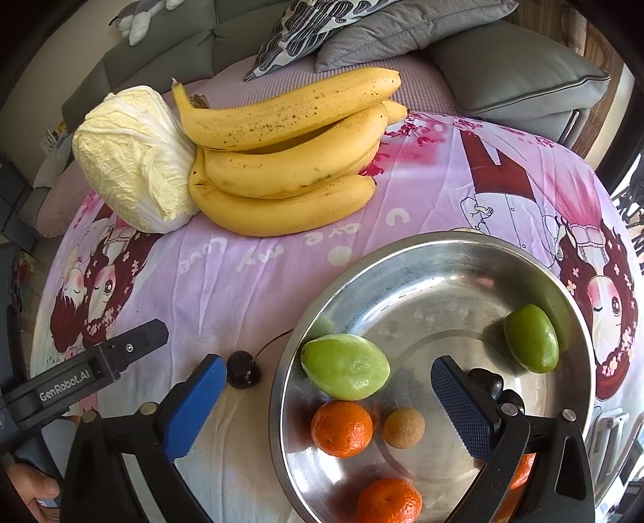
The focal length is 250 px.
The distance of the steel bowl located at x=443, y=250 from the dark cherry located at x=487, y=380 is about 9.2 centimetres.
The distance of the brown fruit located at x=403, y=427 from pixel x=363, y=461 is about 4.2 centimetres.
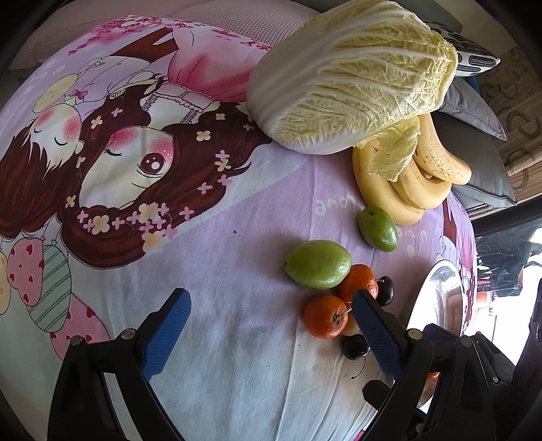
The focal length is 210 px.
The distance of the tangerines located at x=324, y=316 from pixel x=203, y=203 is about 12.6 centimetres.
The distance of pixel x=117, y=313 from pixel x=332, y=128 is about 20.4 centimetres.
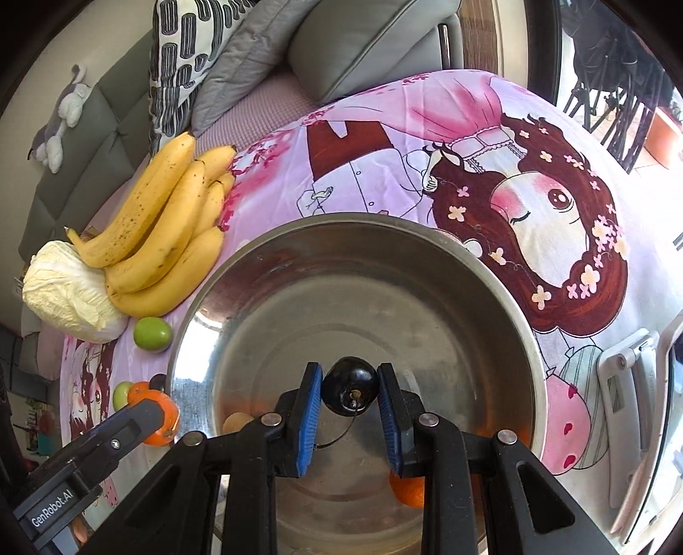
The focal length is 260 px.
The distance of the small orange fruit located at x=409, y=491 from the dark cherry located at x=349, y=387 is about 5.9 centimetres.
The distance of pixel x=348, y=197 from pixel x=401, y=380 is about 14.4 centimetres.
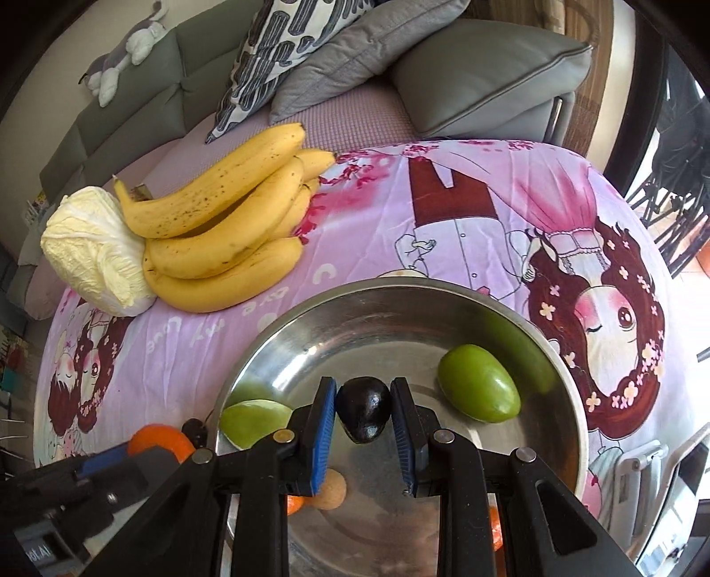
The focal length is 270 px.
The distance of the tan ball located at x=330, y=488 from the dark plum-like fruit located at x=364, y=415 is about 6.7 centimetres.
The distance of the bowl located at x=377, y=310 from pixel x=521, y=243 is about 14.4 centimetres.
